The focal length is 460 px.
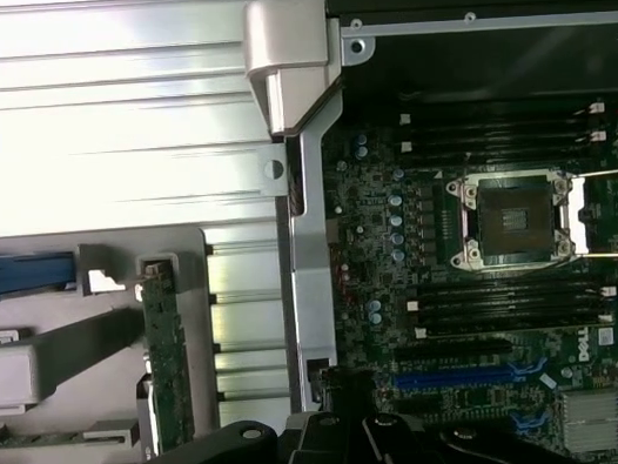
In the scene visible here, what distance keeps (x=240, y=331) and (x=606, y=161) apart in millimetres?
314

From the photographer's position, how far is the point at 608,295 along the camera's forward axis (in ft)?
1.08

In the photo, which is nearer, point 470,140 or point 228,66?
point 470,140

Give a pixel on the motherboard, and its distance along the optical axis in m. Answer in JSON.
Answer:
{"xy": [510, 307], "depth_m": 0.346}

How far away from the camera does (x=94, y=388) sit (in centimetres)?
36.4

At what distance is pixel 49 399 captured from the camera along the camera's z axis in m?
0.36

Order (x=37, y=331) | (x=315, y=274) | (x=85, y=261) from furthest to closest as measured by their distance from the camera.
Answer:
(x=37, y=331) → (x=85, y=261) → (x=315, y=274)

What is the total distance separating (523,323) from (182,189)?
0.930ft

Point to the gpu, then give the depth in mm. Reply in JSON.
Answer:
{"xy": [167, 357], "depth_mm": 311}

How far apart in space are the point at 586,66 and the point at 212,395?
35.4 centimetres

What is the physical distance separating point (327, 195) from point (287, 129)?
145 millimetres

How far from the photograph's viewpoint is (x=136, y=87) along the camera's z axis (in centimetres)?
37.2

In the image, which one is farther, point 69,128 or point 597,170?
point 69,128

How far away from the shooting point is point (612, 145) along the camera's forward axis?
349mm

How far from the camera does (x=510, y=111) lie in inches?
13.68

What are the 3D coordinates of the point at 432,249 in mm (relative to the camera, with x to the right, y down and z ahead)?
(92, 13, 343)

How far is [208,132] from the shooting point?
0.37 m

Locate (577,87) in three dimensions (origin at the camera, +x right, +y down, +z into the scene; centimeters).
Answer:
(19.5, -10.5, 33.2)

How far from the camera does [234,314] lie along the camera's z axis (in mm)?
369
